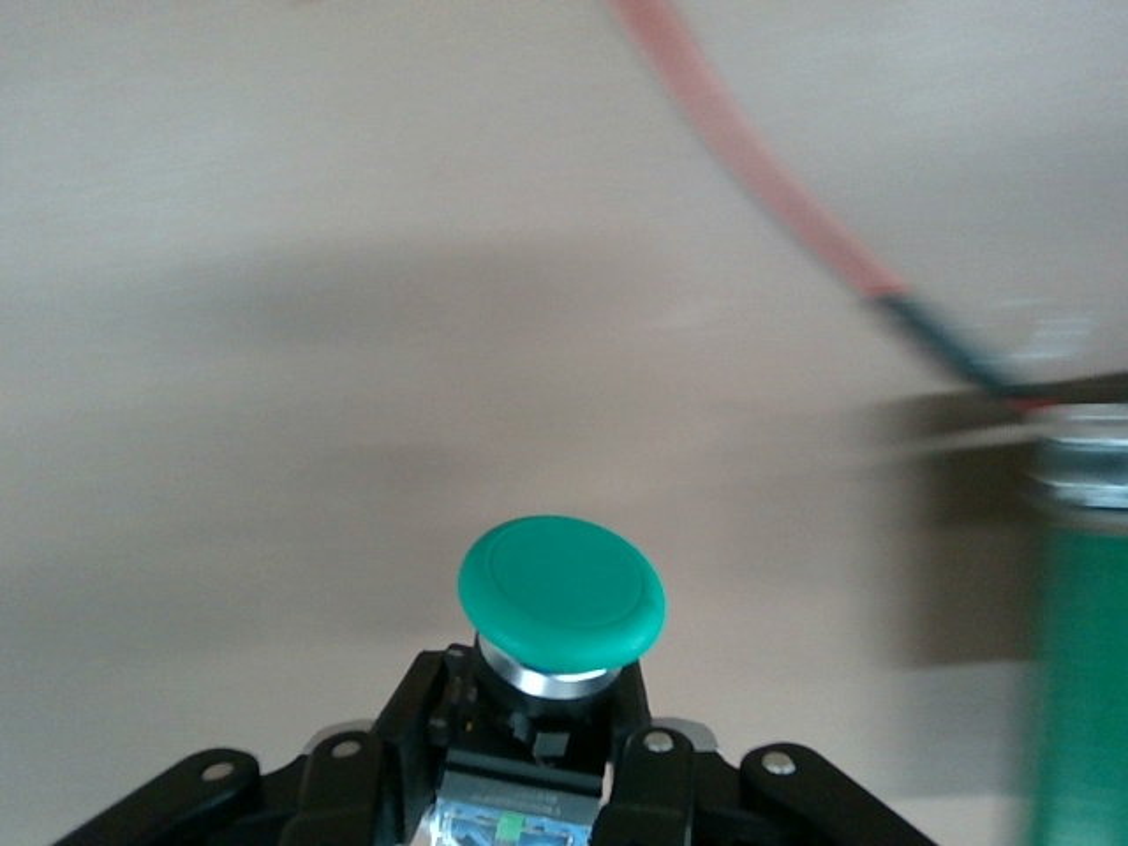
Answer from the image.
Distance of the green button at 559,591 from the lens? approx. 12.5 centimeters
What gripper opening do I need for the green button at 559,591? approx. 3.7 centimeters
